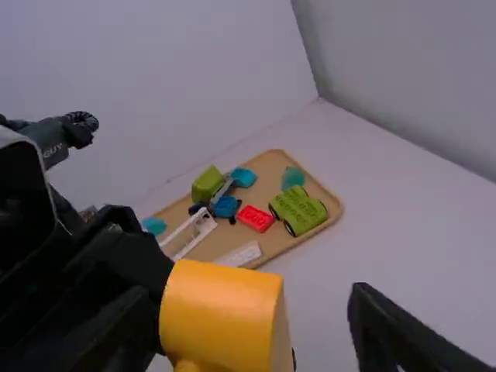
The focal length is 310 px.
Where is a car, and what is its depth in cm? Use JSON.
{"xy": [302, 212], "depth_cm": 44.7}
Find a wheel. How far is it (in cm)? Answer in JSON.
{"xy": [287, 224], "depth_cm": 44.4}
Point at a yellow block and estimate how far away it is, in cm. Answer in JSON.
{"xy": [222, 323], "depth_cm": 7.7}
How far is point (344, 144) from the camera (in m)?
0.58
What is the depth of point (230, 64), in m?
0.67
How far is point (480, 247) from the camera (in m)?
0.33
